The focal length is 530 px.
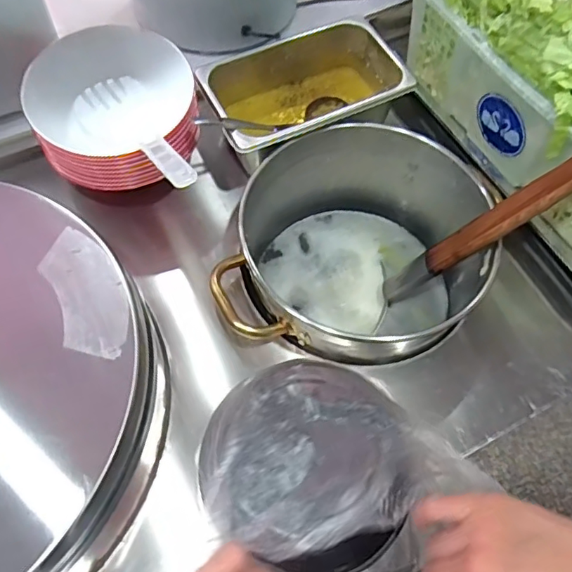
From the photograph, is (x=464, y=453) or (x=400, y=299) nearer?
(x=464, y=453)

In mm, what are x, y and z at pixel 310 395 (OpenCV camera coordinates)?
(17, 77, 376)

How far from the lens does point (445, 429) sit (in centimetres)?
58.9

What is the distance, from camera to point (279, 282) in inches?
30.74

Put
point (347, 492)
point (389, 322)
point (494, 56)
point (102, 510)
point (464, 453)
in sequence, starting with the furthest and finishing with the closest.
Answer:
1. point (389, 322)
2. point (494, 56)
3. point (464, 453)
4. point (102, 510)
5. point (347, 492)

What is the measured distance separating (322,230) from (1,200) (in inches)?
18.16

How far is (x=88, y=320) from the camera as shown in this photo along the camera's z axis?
0.510m

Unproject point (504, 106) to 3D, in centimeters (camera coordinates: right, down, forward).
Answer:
(27.8, -22.8, 67.9)

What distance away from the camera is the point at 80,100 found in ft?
2.232

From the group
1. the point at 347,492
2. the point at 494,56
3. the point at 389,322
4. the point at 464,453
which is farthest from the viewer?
the point at 389,322

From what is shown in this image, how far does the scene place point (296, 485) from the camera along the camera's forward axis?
345mm

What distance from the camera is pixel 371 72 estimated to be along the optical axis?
781 millimetres

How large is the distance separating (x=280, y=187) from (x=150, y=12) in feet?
1.332

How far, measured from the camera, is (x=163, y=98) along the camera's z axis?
65.6cm

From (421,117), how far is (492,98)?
0.446 ft

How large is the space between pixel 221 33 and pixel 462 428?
26.38 inches

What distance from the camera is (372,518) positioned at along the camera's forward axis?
0.326 meters

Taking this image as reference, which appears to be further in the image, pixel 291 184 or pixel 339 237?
pixel 339 237

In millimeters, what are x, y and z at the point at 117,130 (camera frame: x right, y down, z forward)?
(-200, -185, 634)

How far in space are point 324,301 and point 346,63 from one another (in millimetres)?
349

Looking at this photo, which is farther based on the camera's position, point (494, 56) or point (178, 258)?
point (178, 258)

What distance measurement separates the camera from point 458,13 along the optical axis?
67.7 cm

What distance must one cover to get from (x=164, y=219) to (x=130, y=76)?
212mm
